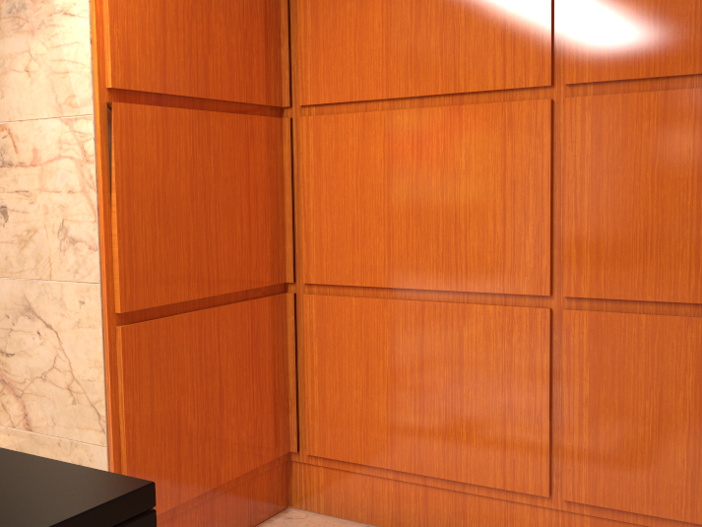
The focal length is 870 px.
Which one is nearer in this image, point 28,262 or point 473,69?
point 28,262

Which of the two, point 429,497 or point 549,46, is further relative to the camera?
point 429,497

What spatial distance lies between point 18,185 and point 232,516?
167cm

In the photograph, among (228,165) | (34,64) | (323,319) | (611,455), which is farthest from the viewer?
(323,319)

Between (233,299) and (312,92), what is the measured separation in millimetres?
984

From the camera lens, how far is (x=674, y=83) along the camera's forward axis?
315 cm

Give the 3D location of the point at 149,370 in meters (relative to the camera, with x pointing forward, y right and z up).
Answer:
(3.23, -0.76, -0.40)

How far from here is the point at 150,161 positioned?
10.5 feet

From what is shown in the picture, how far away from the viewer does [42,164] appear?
316 centimetres

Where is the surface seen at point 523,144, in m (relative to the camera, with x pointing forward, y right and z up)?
(3.41, 0.66, 0.46)

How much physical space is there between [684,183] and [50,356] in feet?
7.83

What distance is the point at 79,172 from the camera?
3.07 meters

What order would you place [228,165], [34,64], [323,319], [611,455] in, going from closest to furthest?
[34,64]
[611,455]
[228,165]
[323,319]

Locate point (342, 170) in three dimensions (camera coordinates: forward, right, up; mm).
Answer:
(3822, -40, 405)

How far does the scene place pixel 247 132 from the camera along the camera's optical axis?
3.72 metres

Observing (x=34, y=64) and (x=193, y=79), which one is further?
(x=193, y=79)

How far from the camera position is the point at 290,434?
4.08m

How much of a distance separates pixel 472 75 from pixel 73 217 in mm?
1637

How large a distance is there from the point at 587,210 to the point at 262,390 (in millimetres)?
1590

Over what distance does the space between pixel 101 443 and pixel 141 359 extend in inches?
13.2

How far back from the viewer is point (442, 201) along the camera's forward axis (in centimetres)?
360

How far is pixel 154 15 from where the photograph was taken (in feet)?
10.5

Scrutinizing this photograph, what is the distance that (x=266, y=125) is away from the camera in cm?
384
